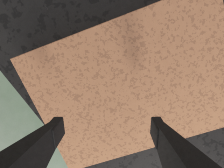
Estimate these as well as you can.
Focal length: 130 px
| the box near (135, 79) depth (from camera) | 16.5 centimetres |
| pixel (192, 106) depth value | 16.9 centimetres |
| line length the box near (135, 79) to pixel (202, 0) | 11.1 centimetres |
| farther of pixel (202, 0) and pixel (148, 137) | pixel (148, 137) |
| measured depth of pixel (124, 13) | 17.7 centimetres |
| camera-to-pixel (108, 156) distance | 19.4 centimetres |
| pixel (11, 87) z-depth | 65.7 centimetres |
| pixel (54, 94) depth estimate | 17.5 centimetres |
